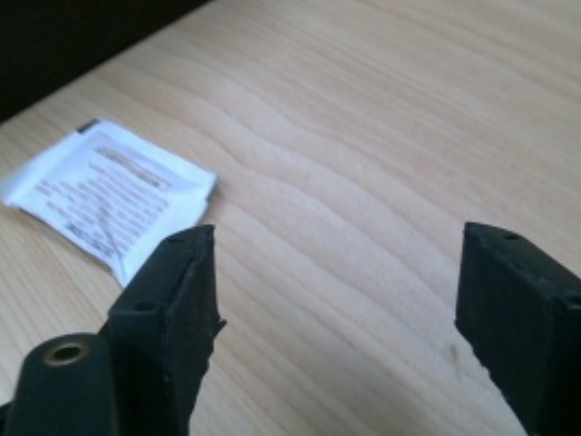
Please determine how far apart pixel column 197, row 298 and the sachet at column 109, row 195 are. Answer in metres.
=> 0.100 metres
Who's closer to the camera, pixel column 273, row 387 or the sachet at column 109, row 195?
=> pixel column 273, row 387
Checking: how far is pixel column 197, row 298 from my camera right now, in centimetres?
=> 8.3 centimetres
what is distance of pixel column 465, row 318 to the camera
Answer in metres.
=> 0.094 metres
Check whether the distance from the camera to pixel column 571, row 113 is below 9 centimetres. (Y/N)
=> N
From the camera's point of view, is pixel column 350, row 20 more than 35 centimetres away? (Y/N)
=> N
